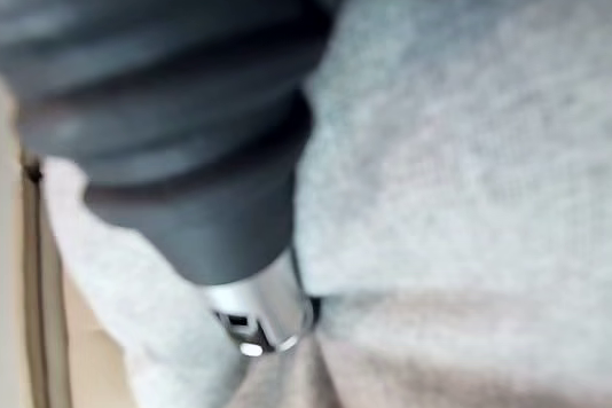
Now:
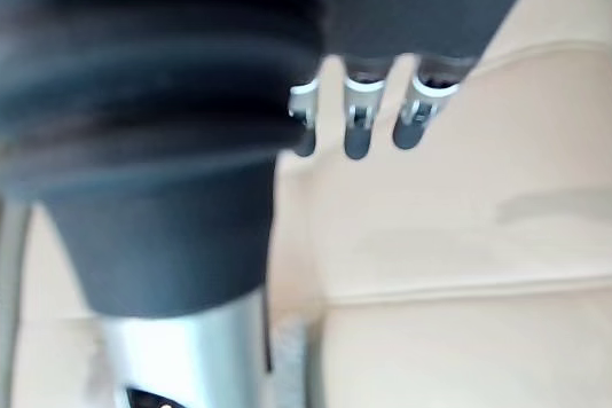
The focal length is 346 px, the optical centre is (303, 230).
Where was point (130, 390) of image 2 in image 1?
on the gripper
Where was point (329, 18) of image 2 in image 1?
on the gripper
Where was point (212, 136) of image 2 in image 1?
on the gripper
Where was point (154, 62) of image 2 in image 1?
on the gripper
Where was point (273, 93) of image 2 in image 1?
on the gripper
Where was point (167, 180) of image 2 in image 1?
on the gripper
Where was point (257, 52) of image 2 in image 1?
on the gripper
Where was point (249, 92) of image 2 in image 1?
on the gripper
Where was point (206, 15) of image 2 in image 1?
on the gripper
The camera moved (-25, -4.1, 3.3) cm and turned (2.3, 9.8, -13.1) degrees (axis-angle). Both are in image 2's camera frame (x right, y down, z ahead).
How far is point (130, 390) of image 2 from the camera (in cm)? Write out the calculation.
In image 1: it moves with the camera, so can't triangulate
Estimated depth ≈ 6.5 cm
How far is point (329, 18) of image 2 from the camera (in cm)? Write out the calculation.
In image 1: it moves with the camera, so can't triangulate
Estimated depth ≈ 6.2 cm
